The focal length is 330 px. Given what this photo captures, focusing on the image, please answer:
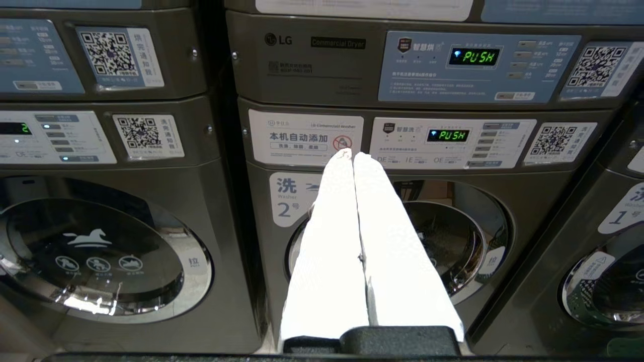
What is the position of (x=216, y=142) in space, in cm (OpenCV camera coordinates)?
(-19.8, -8.0, 61.3)

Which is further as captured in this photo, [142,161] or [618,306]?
[618,306]

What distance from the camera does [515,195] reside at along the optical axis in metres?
0.675

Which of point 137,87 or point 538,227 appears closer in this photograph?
point 137,87

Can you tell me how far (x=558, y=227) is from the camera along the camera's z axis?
77.2 cm

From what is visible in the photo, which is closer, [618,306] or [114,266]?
[114,266]

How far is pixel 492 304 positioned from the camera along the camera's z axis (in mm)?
1040

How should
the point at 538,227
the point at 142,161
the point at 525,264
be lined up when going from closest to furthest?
the point at 142,161 → the point at 538,227 → the point at 525,264

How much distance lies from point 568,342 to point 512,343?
0.517ft

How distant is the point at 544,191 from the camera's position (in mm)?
678

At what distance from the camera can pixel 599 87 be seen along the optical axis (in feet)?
1.724

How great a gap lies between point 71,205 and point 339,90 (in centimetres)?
59.9

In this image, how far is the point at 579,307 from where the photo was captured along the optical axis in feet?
2.969

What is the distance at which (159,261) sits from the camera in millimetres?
796

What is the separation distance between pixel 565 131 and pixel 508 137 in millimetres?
108

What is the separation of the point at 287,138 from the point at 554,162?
0.509 meters

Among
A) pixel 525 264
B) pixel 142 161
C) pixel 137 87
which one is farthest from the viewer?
pixel 525 264

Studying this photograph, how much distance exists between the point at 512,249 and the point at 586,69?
0.456 meters

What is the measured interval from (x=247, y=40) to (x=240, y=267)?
1.913ft

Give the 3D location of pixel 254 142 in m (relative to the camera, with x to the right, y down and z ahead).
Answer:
(-0.122, -0.075, 0.584)

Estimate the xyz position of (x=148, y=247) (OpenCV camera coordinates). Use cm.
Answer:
(-40.6, 14.6, 76.0)

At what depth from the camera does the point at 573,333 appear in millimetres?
989

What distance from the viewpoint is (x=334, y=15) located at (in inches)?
17.27
